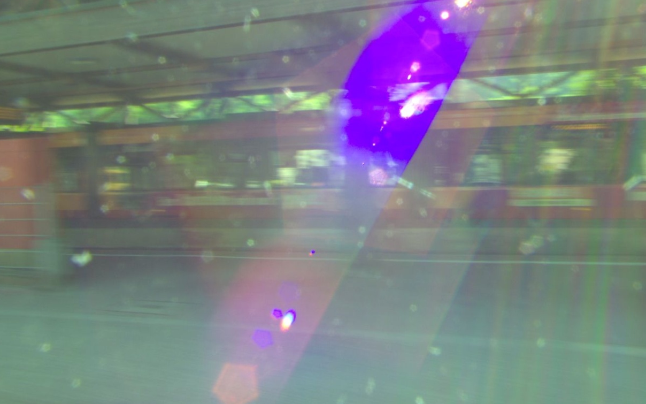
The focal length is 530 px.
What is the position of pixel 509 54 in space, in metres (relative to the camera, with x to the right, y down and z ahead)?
(2.82, -2.13, 7.71)

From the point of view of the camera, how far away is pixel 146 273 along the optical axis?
7999 millimetres

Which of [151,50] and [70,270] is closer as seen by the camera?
[151,50]

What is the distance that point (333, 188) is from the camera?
50.7 ft

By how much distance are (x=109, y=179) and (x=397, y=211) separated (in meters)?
9.91

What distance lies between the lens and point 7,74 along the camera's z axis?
8.79m

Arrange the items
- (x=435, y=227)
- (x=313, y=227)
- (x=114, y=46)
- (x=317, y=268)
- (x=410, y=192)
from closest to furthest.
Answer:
1. (x=114, y=46)
2. (x=317, y=268)
3. (x=435, y=227)
4. (x=313, y=227)
5. (x=410, y=192)

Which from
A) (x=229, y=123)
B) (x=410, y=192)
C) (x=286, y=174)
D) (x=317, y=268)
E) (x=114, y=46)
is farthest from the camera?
(x=286, y=174)

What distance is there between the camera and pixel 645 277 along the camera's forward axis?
263 inches

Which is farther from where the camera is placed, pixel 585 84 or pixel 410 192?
pixel 585 84

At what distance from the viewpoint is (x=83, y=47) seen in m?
6.89

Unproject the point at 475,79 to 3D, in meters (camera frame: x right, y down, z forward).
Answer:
(5.76, -4.43, 19.43)

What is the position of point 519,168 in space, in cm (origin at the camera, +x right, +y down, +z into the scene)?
(613, -101, 1604)

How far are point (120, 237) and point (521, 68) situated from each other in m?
14.6

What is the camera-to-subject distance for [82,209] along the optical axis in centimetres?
1863

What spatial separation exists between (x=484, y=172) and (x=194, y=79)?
816cm

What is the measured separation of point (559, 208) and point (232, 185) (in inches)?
377

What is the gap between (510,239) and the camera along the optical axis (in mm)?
11884

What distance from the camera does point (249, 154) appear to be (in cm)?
1710

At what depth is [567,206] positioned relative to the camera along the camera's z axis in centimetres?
1351

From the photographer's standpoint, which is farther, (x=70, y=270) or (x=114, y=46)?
(x=70, y=270)

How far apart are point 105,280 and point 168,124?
449 inches

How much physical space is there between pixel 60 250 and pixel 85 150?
12.1m
